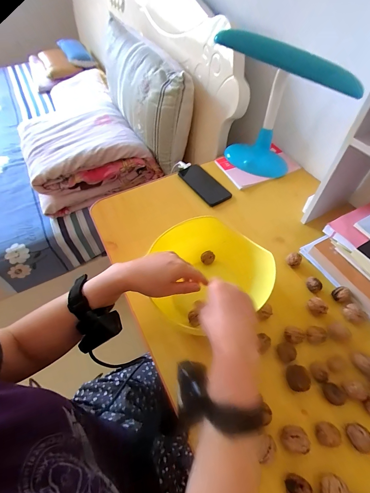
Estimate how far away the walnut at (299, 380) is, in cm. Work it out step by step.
Opposite edges: (297, 364), (297, 392)
Actual span ≈ 4.4 cm
Apparent span = 392 − 364 = 28 px
Focal length ≈ 250 px
Distance = focal length × actual span ÷ apparent span = 250 × 4.4 ÷ 28 = 39.3 cm
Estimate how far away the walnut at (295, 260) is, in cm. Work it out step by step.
Opposite edges: (286, 259), (302, 259)
Actual span ≈ 3.3 cm
Apparent span = 302 − 286 = 16 px
Distance = focal length × actual span ÷ apparent span = 250 × 3.3 ÷ 16 = 51.6 cm
